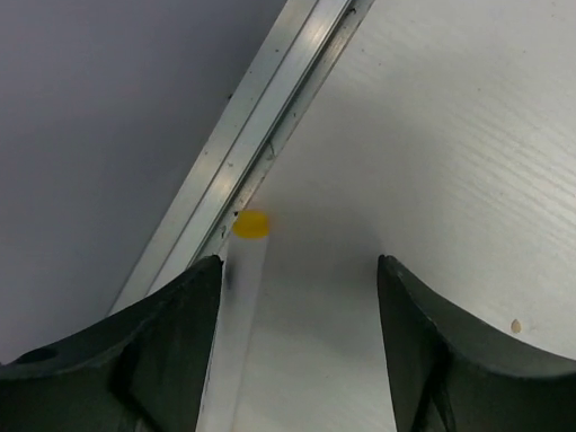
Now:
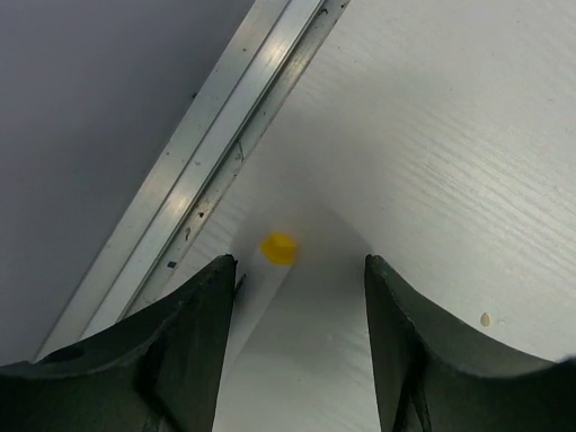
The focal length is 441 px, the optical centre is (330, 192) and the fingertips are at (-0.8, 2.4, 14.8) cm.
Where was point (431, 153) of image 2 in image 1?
[459, 156]
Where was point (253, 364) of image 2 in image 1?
[279, 346]
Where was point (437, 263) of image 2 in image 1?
[464, 266]
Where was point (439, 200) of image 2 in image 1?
[466, 202]
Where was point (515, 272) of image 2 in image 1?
[549, 278]
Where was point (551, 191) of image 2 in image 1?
out of view
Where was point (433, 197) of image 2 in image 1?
[460, 200]
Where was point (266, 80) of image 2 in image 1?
[295, 81]
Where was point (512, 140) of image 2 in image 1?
[545, 141]
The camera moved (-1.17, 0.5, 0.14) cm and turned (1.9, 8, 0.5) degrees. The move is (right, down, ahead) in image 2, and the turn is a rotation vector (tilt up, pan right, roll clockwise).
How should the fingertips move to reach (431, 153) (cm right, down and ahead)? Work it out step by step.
Match in image 1: (459, 156)
Lens distortion: small
Corrected for the turn = (459, 156) rotated by (-1.9, -8, -0.5) degrees = (394, 171)
Parallax in x = 394 − 431 = -37 px
Pixels from centre = 394 − 330 = 64 px
Depth = (focal length × move right − pixels from centre × move ahead) / parallax = (441 × (-1.17) − 64 × 0.14) / (-37) = (-515.97 − 8.96) / (-37) = -524.93 / (-37) = 14.2 cm
Right of the camera = (x − centre x) × depth / focal length = (431 − 330) × 14.2 / 441 = 3.3 cm
Down from the camera = (y − centre y) × depth / focal length = (153 − 192) × 14.2 / 441 = -1.3 cm
Offset = (right, down, depth) − fingertips = (3.3, -1.3, 14.2) − (-0.8, 2.4, 14.8) = (4.1, -3.7, -0.6) cm
Between the fingers? no
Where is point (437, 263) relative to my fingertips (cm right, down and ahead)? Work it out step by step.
Match in image 1: (464, 266)
Lens distortion: small
Corrected for the turn = (464, 266) rotated by (-1.9, -8, -0.5) degrees = (400, 278)
Parallax in x = 400 − 437 = -37 px
Pixels from centre = 400 − 330 = 70 px
Depth = (focal length × move right − pixels from centre × move ahead) / parallax = (441 × (-1.17) − 70 × 0.14) / (-37) = (-515.97 − 9.8) / (-37) = -525.77 / (-37) = 14.2 cm
Right of the camera = (x − centre x) × depth / focal length = (437 − 330) × 14.2 / 441 = 3.4 cm
Down from the camera = (y − centre y) × depth / focal length = (263 − 192) × 14.2 / 441 = 2.3 cm
Offset = (right, down, depth) − fingertips = (3.4, 2.3, 14.2) − (-0.8, 2.4, 14.8) = (4.2, -0.1, -0.6) cm
Between the fingers? maybe
